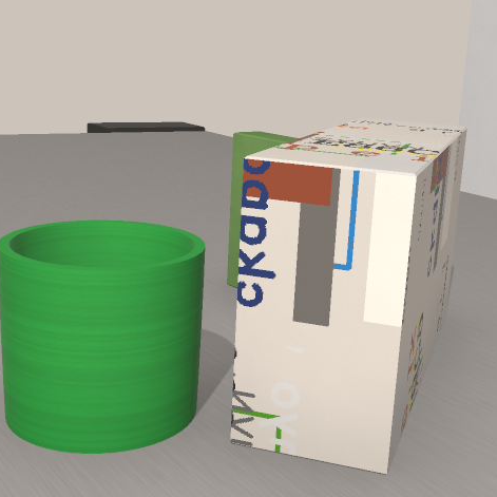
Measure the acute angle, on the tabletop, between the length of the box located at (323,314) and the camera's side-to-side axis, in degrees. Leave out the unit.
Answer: 70
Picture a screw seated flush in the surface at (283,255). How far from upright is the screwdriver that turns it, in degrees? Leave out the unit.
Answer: 90
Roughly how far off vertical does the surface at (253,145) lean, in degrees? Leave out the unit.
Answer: 0
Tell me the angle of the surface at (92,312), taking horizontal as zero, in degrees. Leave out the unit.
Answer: 89
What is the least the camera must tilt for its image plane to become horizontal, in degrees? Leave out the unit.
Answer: 75
